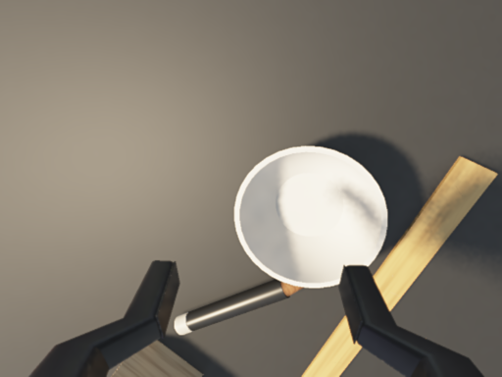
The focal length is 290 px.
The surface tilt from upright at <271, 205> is 53 degrees.
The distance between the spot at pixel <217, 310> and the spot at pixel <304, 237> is 4 in.
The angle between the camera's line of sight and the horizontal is 69 degrees.
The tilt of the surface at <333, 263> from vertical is 25 degrees.
